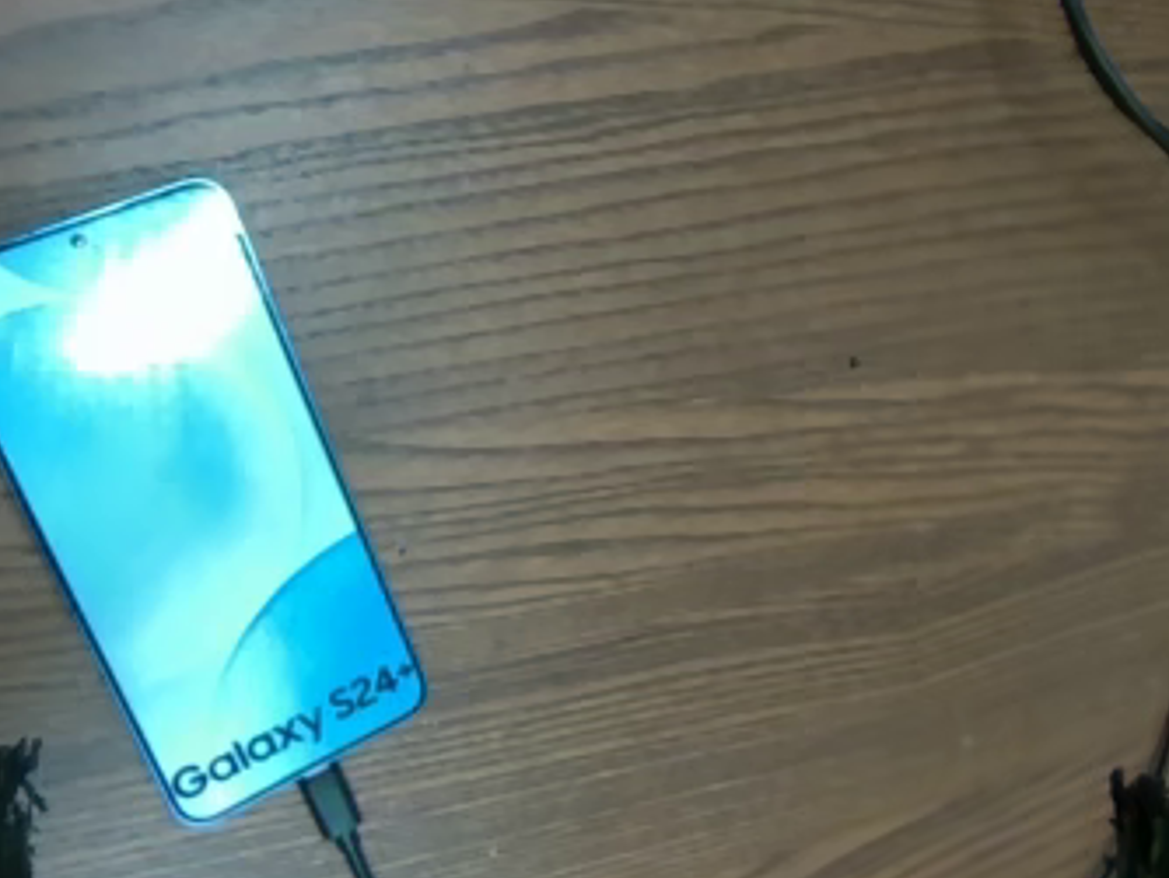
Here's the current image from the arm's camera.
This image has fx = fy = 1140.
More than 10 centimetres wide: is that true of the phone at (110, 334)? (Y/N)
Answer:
N
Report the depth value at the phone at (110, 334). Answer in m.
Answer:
approximately 0.279 metres
